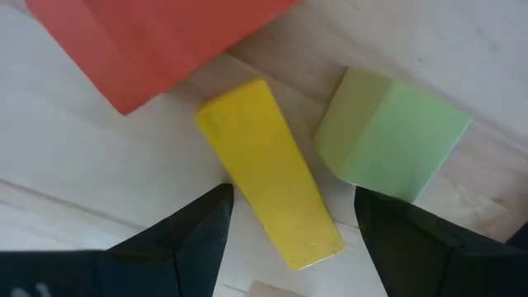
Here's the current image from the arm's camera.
lateral gap to the red block near (x=138, y=42) (centimetres): left by 3.7
lateral gap to the yellow block near (x=241, y=120) (centimetres): left by 1.8
Gripper-view vertical move to the red block near (x=138, y=42): up
